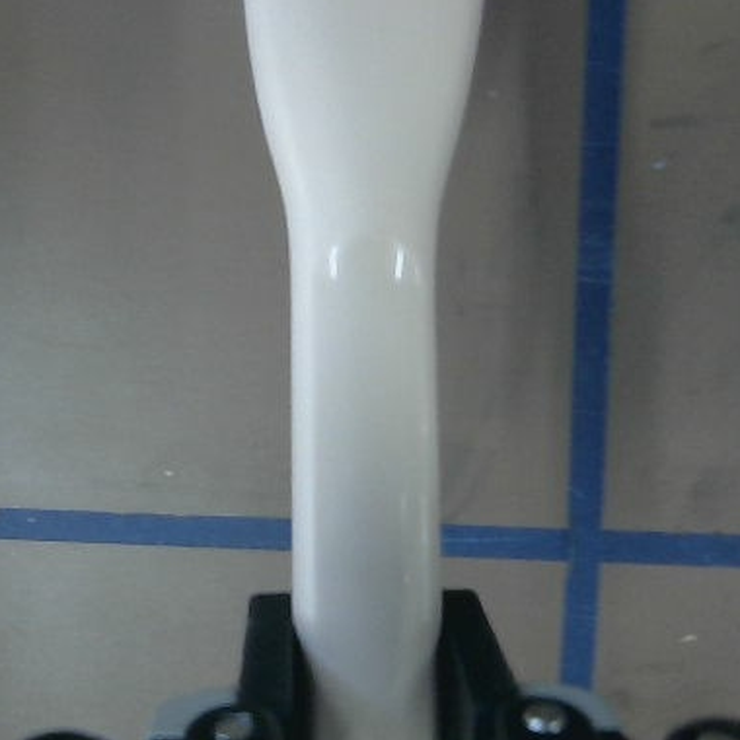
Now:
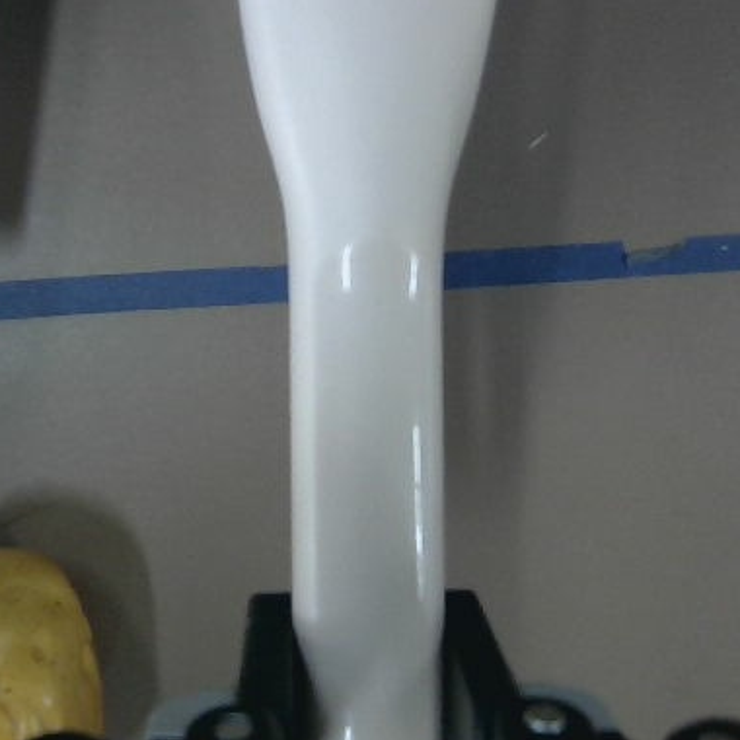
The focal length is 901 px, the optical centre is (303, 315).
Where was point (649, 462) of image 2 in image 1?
[1, 708]
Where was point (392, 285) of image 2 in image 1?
moved
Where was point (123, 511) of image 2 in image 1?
out of view
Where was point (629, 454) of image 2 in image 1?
out of view
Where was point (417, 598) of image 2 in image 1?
moved
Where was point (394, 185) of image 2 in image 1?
moved
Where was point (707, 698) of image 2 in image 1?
out of view
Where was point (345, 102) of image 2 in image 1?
moved
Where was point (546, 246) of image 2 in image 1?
out of view
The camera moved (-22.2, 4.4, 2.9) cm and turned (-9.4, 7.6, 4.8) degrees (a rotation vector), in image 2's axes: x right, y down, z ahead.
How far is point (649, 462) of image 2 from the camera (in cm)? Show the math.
Same point in image 1: (1, 708)
Lens distortion: small
Without the rotation = (1, 708) rotated by (9.4, -7.6, -4.8) degrees = (-88, 586)
Shift in x = -88 - 649 = -737 px
Pixels from centre = -88 - 303 = -391 px
Depth = (focal length * move right - pixels from centre * move ahead) / shift = (901 * (-22.2) - (-391) * 2.9) / (-737) = (-20002.2 - (-1133.9)) / (-737) = -18868.3 / (-737) = 25.6 cm
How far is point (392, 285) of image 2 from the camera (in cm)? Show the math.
Same point in image 1: it moved, so can't triangulate
Depth by eye ~ 12.3 cm
